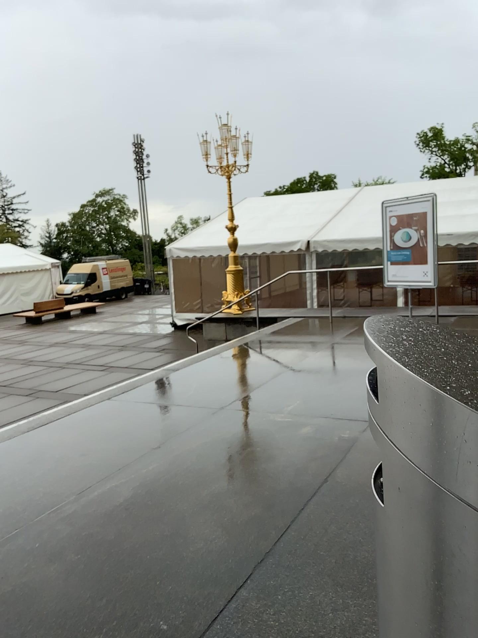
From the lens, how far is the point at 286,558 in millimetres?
2457

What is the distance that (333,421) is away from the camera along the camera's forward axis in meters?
4.25

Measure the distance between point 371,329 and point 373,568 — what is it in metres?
1.73

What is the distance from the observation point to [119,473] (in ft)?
11.5

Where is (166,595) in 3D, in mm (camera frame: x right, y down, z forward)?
(-310, 1178, 2256)

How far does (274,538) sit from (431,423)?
2088mm

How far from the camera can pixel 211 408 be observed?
472 cm

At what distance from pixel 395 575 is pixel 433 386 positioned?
1.10 ft

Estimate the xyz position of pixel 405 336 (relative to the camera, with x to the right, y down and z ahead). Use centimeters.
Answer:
(31, 4, 99)

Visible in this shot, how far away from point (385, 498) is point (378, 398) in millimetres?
210

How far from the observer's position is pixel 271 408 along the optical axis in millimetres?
4598

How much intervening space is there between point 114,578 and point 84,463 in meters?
1.40

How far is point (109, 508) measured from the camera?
10.0ft

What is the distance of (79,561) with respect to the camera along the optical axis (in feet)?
8.41

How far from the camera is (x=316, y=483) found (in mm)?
3184

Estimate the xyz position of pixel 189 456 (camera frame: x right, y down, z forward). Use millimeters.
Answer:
(-355, 969, 3721)

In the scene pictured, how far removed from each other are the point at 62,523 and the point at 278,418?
1940 millimetres

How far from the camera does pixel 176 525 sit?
111 inches
